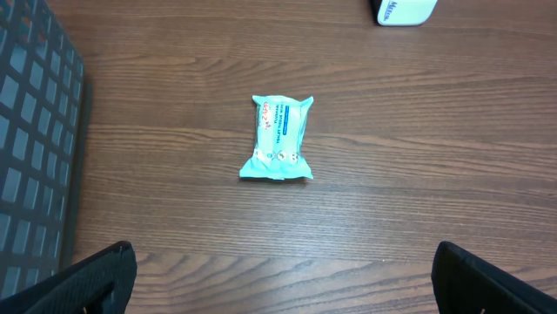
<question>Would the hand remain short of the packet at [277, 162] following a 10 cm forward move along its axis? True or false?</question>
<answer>True</answer>
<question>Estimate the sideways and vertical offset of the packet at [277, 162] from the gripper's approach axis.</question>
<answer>0.2 cm left, 8.3 cm down</answer>
